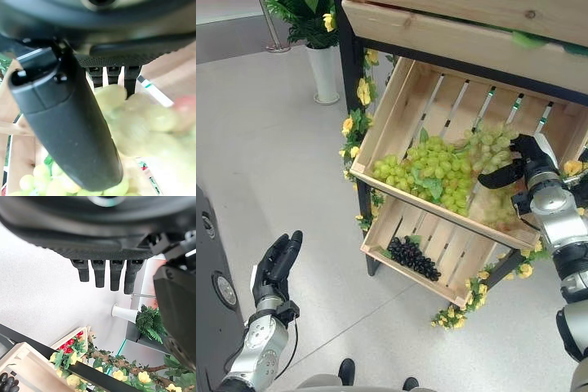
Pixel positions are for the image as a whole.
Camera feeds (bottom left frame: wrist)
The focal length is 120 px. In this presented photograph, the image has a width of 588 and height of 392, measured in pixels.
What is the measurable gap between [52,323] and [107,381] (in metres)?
0.759

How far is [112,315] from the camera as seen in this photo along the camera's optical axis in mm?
2052

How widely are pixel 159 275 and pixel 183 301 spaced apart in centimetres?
2.0

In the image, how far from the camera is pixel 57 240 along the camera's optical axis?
0.059 m

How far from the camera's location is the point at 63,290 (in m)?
1.018

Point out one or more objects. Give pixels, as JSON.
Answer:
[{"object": "white vase", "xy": [126, 313]}]

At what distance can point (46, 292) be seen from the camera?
0.884 metres

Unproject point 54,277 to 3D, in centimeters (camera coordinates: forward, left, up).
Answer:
(91.8, 31.2, 12.3)

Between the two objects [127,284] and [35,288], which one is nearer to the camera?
[127,284]

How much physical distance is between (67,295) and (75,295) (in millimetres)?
104

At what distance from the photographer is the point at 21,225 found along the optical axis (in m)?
0.052

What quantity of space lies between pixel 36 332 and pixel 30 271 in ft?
1.358

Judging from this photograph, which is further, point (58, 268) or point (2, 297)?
point (58, 268)

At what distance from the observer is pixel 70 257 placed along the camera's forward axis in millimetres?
89

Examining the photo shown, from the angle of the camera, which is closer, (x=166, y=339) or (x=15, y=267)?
(x=166, y=339)

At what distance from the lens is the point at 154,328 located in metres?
1.577

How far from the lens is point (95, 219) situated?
0.162ft

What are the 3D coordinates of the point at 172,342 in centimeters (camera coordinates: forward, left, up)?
(8.6, -5.5, -3.6)
